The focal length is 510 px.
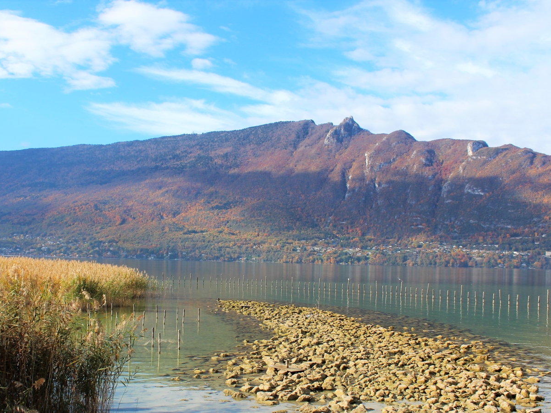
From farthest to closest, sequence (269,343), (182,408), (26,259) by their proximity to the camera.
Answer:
(26,259) → (269,343) → (182,408)

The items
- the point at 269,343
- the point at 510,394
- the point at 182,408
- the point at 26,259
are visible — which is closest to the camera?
the point at 182,408

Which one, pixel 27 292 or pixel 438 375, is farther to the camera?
pixel 438 375

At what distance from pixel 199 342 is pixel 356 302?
910 inches

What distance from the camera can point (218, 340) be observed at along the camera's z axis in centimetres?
1856

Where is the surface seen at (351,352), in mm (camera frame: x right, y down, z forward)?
(2441, 4727, 16701)

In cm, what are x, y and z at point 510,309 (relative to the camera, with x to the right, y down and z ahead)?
(1726, 764, 3870)

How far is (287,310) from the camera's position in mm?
28602

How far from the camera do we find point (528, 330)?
27748 millimetres

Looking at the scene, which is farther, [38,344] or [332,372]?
[332,372]

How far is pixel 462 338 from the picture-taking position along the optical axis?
74.4 feet

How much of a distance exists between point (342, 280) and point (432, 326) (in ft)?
135

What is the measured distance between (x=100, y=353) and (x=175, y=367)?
6527 millimetres

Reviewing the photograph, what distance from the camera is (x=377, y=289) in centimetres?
5390

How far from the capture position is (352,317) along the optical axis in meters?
27.4

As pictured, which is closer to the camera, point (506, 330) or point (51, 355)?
point (51, 355)

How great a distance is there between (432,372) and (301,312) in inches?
562

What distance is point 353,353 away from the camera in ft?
53.7

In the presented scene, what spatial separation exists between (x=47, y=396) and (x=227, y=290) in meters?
39.9

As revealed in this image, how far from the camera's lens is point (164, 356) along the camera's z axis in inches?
603

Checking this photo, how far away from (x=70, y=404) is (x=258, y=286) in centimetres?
4563

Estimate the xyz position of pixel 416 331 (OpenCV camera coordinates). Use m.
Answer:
(6.47, 5.78, 23.90)

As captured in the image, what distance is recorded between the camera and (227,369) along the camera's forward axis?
45.1 ft
